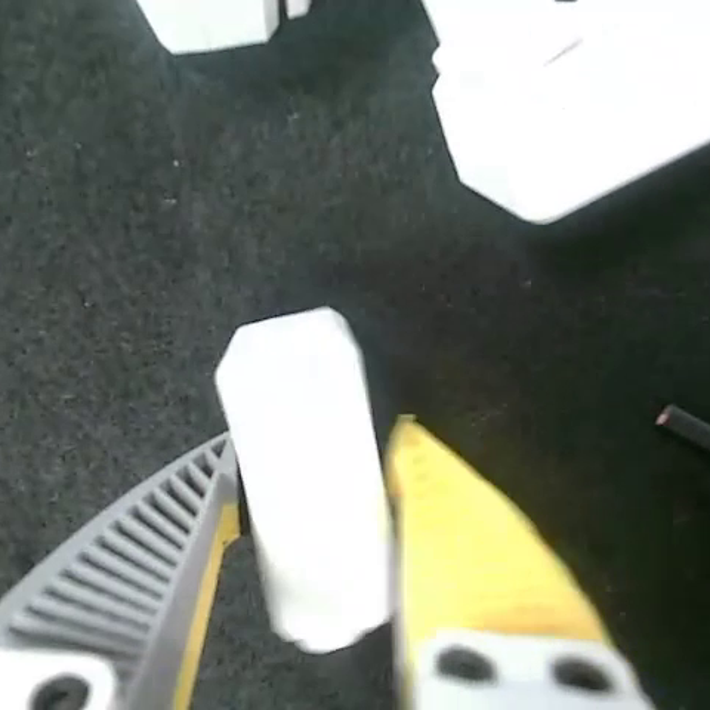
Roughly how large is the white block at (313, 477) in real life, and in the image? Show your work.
Physical span ≈ 5.4 cm
Edge pixels: (277, 318), (351, 642)
Span in the image = √((351 − 277)² + (642 − 318)²) = 332 px
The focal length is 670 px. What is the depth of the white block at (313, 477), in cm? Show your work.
Distance from the camera = focal length × physical span ÷ span in the image = 670 × 5.4 ÷ 332 = 10.9 cm
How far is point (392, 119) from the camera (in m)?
0.121
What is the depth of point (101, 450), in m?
0.132
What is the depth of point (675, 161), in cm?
12.0
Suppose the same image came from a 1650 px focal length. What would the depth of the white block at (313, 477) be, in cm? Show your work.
Distance from the camera = focal length × physical span ÷ span in the image = 1650 × 5.4 ÷ 332 = 26.8 cm
